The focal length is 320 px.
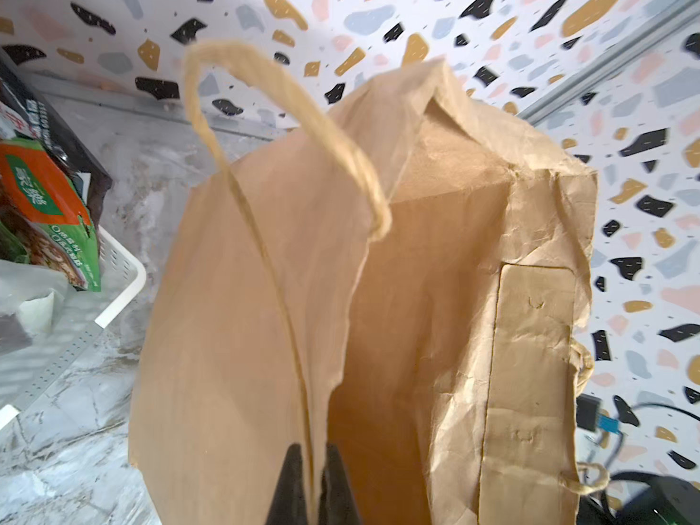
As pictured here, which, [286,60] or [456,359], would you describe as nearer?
[456,359]

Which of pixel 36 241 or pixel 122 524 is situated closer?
pixel 36 241

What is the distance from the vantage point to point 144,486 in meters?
0.305

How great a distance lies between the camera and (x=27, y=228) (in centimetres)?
24.5

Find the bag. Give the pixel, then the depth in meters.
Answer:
(409, 304), 0.260 meters

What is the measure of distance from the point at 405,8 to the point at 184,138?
1.101 ft

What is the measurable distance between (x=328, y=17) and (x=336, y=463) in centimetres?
48.1

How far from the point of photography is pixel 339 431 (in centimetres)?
23.6

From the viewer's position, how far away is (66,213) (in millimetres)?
233

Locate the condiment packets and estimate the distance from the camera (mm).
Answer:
(13,181), 215 mm

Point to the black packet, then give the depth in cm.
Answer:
(37, 108), 18.3 cm

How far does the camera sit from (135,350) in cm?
33.4

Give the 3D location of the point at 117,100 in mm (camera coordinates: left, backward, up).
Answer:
(310, -403, 201)

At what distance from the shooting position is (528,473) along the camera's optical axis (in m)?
0.212

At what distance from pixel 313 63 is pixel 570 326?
448 mm

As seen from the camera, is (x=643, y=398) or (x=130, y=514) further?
(x=643, y=398)

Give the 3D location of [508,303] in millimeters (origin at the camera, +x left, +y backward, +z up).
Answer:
(-105, -227, -27)

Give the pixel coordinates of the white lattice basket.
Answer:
[116, 290]

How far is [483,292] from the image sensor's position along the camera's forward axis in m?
0.234

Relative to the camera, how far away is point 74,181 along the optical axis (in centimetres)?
21.6

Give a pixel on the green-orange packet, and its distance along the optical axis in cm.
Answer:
[38, 195], 22.2 cm

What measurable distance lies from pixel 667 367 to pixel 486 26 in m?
0.602
